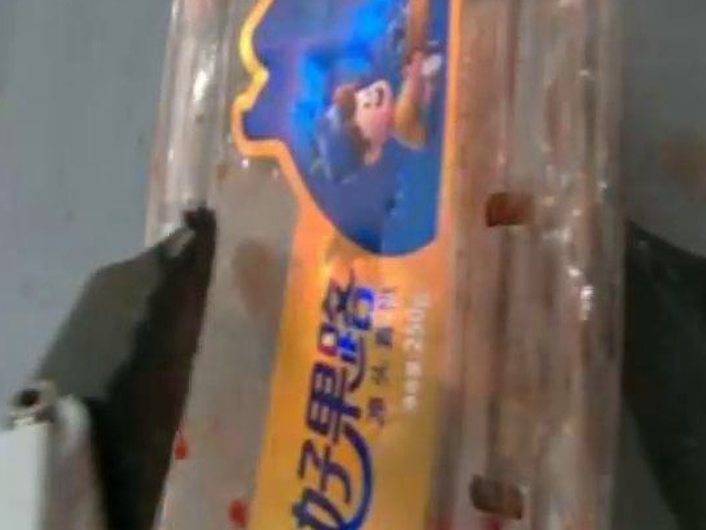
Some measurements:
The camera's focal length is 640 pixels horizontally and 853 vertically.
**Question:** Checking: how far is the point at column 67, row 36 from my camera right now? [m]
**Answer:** 0.228

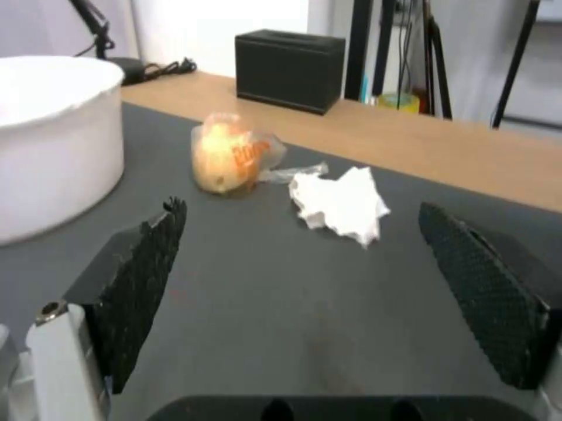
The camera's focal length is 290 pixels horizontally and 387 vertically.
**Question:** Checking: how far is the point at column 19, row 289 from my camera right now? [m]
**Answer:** 0.228

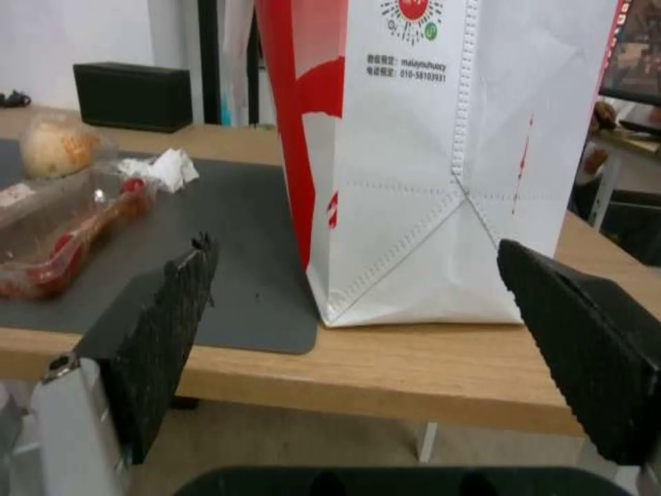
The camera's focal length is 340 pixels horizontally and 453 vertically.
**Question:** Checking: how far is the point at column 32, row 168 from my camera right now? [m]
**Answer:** 0.472

